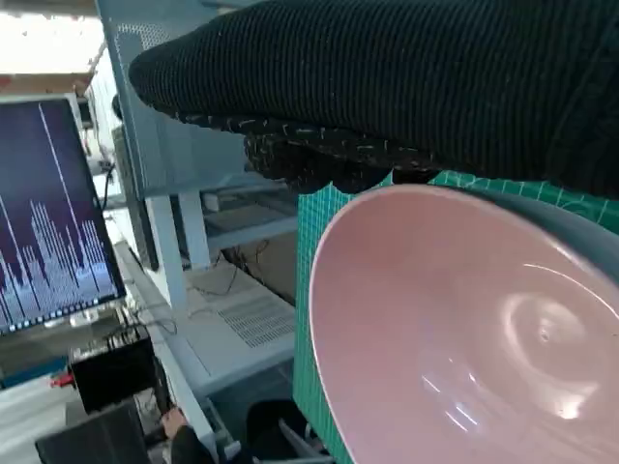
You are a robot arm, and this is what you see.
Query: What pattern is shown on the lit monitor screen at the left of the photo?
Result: Pale vertical lines of varying heights
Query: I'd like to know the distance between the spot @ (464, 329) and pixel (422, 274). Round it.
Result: They're about 0.03 m apart.
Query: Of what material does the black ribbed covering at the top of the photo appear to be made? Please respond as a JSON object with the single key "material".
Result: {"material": "fabric"}
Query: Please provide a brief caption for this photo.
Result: Pink bowl in a cluttered workspace
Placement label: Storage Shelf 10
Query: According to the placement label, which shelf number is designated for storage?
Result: The designated storage shelf is number 10.
